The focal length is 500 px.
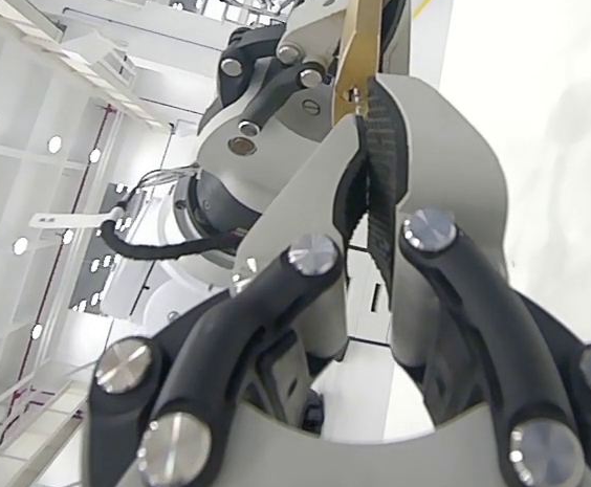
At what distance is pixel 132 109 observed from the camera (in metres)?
6.174

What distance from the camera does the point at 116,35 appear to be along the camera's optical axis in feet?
15.166

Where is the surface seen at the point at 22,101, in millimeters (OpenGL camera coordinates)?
(-2761, 1410, -5017)

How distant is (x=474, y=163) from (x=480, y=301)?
3.1 cm

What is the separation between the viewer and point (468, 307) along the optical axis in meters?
0.077

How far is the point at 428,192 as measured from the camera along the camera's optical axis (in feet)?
0.306

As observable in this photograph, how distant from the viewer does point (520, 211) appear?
13.90 inches

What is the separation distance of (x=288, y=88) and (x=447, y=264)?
122 millimetres

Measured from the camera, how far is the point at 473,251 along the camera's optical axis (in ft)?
0.271

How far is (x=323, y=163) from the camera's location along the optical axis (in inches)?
4.34

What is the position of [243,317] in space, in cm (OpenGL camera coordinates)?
(-0.7, -1.1, -8.1)

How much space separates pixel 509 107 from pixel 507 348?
372mm

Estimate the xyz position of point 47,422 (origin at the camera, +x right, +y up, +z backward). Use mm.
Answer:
(-2703, -1926, -6209)

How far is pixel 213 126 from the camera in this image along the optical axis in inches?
8.30

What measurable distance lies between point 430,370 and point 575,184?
253 millimetres

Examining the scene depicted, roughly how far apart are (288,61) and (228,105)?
3.8 cm

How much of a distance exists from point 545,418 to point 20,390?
7.051 metres

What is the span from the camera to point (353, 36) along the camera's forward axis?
141mm
